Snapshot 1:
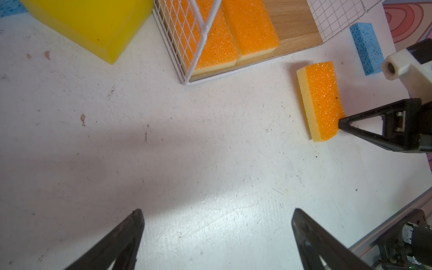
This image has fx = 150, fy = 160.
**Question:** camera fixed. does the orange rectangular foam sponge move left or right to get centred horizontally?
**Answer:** left

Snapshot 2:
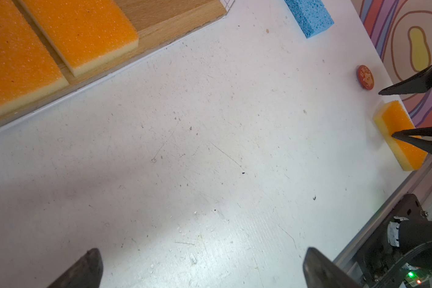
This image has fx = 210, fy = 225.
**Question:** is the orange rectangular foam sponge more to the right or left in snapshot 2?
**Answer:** left

